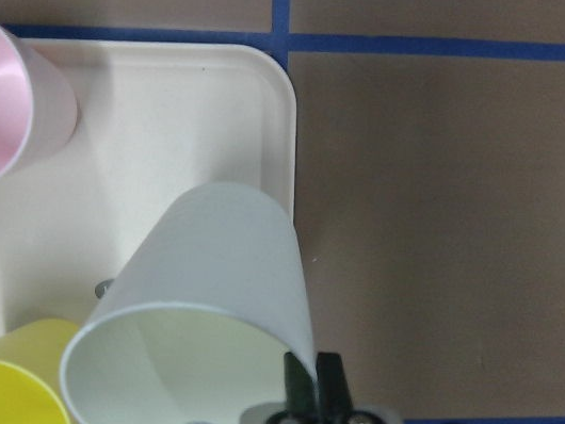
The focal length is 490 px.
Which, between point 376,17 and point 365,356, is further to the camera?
point 365,356

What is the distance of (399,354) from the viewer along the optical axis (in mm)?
322

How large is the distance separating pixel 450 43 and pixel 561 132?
9.1 cm

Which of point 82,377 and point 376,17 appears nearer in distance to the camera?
point 82,377

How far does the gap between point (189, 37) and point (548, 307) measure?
0.930 feet

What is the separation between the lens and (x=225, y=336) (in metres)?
0.18

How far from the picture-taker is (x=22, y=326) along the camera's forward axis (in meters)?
0.29

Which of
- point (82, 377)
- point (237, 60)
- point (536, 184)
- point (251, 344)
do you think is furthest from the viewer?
point (536, 184)

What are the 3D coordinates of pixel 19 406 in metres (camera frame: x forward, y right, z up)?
(0.263, -0.140, -0.103)

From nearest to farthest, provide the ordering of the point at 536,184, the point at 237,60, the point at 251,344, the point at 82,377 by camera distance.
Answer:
1. the point at 82,377
2. the point at 251,344
3. the point at 237,60
4. the point at 536,184

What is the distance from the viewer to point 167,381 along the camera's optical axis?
175mm

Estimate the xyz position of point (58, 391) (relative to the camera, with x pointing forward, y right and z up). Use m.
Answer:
(0.228, -0.103, -0.082)

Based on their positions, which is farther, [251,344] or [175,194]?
[175,194]

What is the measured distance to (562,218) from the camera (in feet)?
1.03

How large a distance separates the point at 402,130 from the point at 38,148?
0.661 feet

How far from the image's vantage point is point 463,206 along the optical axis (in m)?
0.31

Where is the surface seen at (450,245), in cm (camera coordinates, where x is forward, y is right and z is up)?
(31.3, 10.6, -2.1)

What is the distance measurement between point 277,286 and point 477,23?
22.6cm

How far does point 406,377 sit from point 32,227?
0.829 feet

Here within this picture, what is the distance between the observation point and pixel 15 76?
273mm

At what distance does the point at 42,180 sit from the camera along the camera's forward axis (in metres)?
0.29

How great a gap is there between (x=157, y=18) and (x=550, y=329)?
0.32 metres

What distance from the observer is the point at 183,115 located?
288mm
